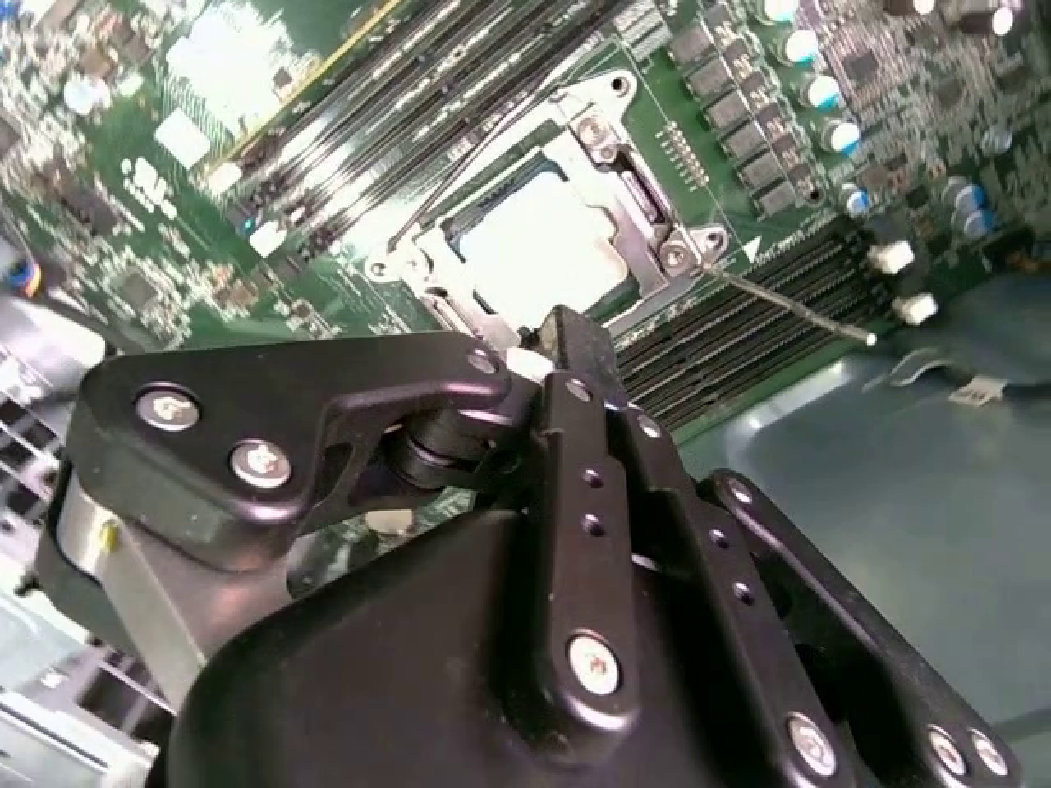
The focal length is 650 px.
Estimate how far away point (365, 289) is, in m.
0.221
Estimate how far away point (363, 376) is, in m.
0.097
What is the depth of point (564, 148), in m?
0.188
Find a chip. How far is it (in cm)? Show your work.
Position in the image: (692, 45)
Edge pixels: (674, 56), (708, 34)
Span in the image = √((708 - 674)² + (56 - 34)²) = 40 px
Real span ≈ 1.0 cm
Depth = focal length × real span / span in the image = 650 × 1.0 / 40 = 16.2 cm
